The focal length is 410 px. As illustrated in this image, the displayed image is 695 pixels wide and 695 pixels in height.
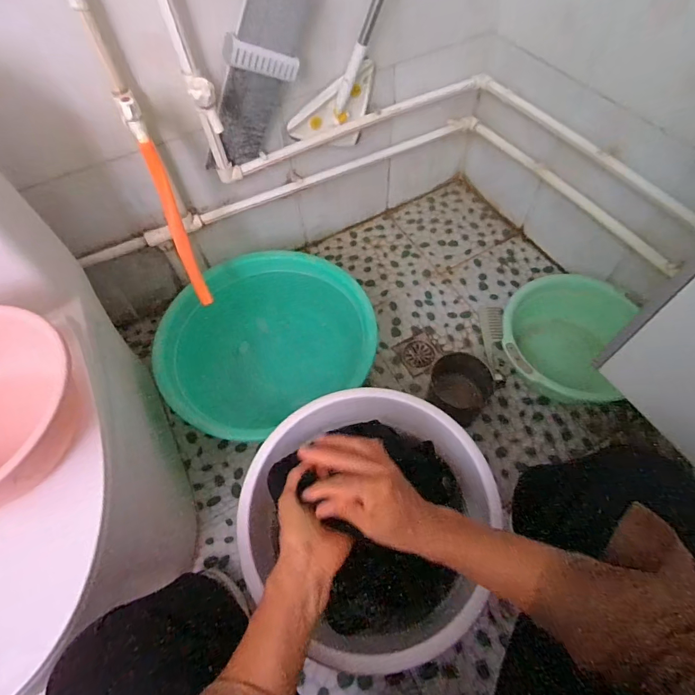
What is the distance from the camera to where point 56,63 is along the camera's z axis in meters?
0.730

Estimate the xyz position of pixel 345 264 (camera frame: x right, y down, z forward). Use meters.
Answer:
(-0.006, -0.252, 1.242)

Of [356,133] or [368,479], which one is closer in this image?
[368,479]

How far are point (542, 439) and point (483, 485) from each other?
0.469m

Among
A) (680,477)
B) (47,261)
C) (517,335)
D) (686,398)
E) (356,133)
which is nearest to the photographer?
(686,398)

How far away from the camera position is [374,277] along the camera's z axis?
120.1 centimetres

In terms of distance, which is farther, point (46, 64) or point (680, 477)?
point (680, 477)

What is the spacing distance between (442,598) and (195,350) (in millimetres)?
679

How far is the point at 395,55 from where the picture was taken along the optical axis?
0.943m

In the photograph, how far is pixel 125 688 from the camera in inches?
16.30

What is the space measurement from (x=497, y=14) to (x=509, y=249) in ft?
1.979

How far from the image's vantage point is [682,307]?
18.28 inches

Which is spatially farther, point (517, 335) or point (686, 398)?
point (517, 335)

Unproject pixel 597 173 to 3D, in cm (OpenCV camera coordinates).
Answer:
(61.6, -42.8, 99.7)

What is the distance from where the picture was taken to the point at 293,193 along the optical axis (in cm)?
107.2

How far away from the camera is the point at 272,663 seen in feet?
1.178

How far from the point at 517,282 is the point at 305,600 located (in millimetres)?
1046

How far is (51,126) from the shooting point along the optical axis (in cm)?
77.7

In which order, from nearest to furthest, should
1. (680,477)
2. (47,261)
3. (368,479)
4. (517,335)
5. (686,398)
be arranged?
1. (368,479)
2. (686,398)
3. (47,261)
4. (680,477)
5. (517,335)

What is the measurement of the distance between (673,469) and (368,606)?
73.6 cm

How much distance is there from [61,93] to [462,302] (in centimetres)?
99.8

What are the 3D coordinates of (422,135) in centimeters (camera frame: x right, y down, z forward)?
(21.3, -60.0, 114.9)

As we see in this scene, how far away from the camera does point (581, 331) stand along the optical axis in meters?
1.050
